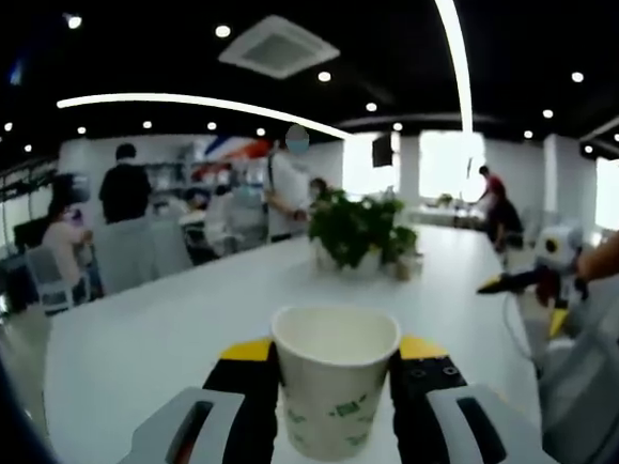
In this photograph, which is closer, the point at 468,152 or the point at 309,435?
the point at 309,435

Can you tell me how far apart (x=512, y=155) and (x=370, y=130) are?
143.07 inches

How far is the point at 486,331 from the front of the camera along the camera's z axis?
1.272 feet

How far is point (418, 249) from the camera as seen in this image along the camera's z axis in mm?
1095

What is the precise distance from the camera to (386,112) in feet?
14.19

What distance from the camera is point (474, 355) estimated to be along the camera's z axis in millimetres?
328

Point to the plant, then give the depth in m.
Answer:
[359, 226], 0.664 m

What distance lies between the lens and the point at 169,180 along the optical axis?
411.2 cm

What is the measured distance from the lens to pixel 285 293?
69.0 centimetres

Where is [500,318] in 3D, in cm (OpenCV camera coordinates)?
(51.7, 23.0, 42.1)

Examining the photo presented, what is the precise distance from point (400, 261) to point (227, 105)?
12.079 ft

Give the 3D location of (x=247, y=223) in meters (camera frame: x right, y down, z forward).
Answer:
(-0.713, -0.095, 2.557)

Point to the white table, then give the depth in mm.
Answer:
(175, 321), 507 mm

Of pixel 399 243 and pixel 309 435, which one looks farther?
pixel 399 243

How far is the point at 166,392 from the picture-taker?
27.0cm

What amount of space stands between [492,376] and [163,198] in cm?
517.6

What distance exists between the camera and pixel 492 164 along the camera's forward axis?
367.9 cm

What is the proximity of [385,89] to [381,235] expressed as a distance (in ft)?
12.44

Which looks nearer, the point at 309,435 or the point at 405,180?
the point at 309,435
